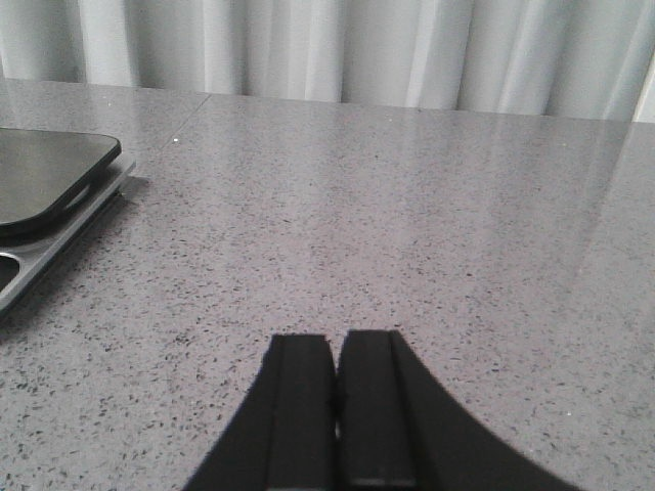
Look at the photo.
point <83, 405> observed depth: 20.0 centimeters
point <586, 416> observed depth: 21.2 centimeters
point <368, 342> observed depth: 10.7 centimeters
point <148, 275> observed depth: 28.2 centimeters
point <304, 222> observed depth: 35.3 centimeters
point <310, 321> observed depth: 25.5 centimeters
